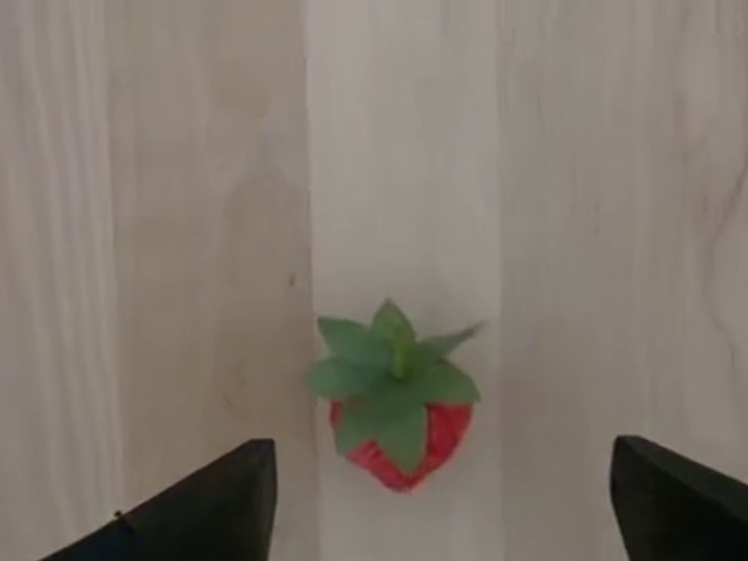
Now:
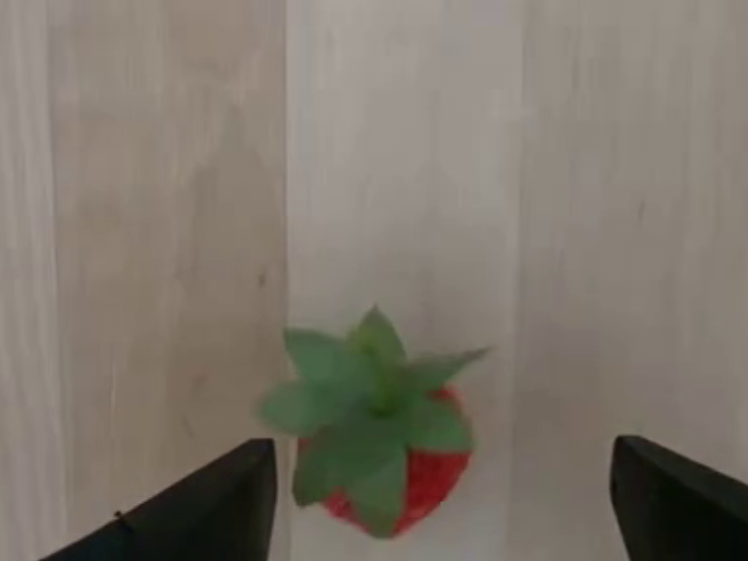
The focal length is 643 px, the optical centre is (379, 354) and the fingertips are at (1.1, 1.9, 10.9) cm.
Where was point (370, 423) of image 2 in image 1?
[392, 388]
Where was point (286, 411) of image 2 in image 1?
[324, 380]
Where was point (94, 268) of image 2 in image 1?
[148, 276]
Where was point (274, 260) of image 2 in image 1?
[301, 265]
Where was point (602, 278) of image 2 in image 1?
[569, 273]
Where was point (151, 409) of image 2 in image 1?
[198, 395]
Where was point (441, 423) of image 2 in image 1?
[451, 382]
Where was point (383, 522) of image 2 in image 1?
[405, 470]
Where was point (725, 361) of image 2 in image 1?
[671, 340]
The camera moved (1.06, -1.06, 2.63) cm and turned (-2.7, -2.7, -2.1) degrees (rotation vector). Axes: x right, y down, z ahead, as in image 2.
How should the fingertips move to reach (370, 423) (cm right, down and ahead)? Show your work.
Match in image 1: (392, 388)
Lens distortion: small
Corrected for the turn = (392, 388) rotated by (2.7, 2.7, 2.1) degrees = (422, 359)
Disparity in y = 359 - 423 = -64 px
Pixels from centre = 359 - 354 = 5 px
Depth = (focal length * move down - pixels from centre * move ahead) / disparity = (643 * (-1.06) - 5 * 2.63) / (-64) = (-681.58 - 13.15) / (-64) = -694.73 / (-64) = 10.9 cm
Right of the camera = (x - centre x) * depth / focal length = (370 - 379) * 10.9 / 643 = -0.2 cm
Down from the camera = (y - centre y) * depth / focal length = (423 - 354) * 10.9 / 643 = 1.2 cm
From the fingertips = (right, down, depth) - fingertips = (-0.2, 1.2, 10.9) - (1.1, 1.9, 10.9) = (-1.3, -0.7, 0.0) cm
Between the fingers? yes
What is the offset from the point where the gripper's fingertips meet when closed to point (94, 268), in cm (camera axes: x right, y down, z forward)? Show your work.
Match in image 1: (148, 276)
Lens distortion: small
Corrected for the turn = (148, 276) rotated by (2.7, 2.7, 2.1) degrees = (184, 239)
Disparity in x = 184 - 94 = 90 px
Pixels from centre = 184 - 379 = -195 px
Depth = (focal length * move right - pixels from centre * move ahead) / disparity = (643 * 1.06 - (-195) * 2.63) / 90 = (681.58 - (-512.85)) / 90 = 1194.43 / 90 = 13.3 cm
Right of the camera = (x - centre x) * depth / focal length = (94 - 379) * 13.3 / 643 = -5.9 cm
Down from the camera = (y - centre y) * depth / focal length = (268 - 354) * 13.3 / 643 = -1.8 cm
From the fingertips = (right, down, depth) - fingertips = (-5.9, -1.8, 13.3) - (1.1, 1.9, 10.9) = (-7.0, -3.7, 2.4) cm
Between the fingers? no
